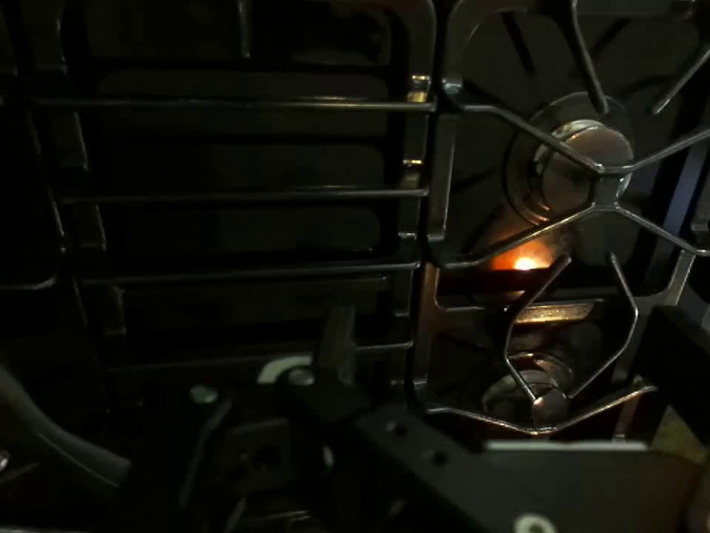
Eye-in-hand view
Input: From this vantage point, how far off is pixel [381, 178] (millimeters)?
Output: Approx. 365 millimeters
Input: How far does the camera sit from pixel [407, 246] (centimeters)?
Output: Approx. 37.4 centimeters
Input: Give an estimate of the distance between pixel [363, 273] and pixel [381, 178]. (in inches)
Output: Approx. 2.7 inches
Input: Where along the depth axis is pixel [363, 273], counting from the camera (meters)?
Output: Approx. 0.383 meters
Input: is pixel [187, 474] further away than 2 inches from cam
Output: Yes
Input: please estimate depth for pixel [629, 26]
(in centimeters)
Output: Approx. 33.5 centimeters
